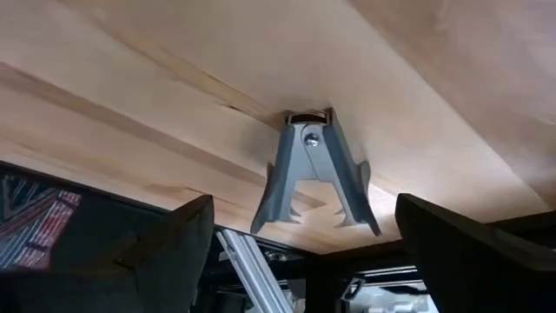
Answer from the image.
What is the lateral distance, with direction, from the gripper tips to the metal-jawed staple remover? Answer in cm. -> right by 0.2 centimetres
Distance the end effector must still advance to come level with the metal-jawed staple remover? Answer in cm. -> around 1.0 centimetres
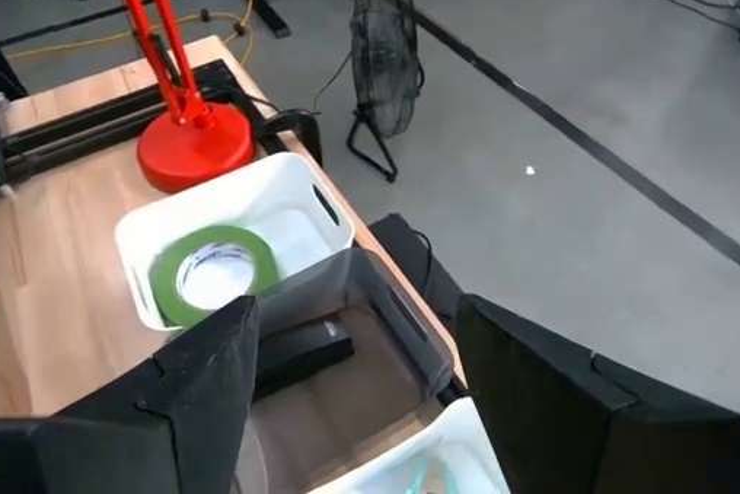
What is the lateral distance, with direction, from the gripper tips to the white bin located at (270, 197)? Answer in cm. -> left by 6.5 centimetres
Distance the end effector must still advance to come level with the white bin located at (270, 197)? Answer in cm. -> around 40.7 centimetres
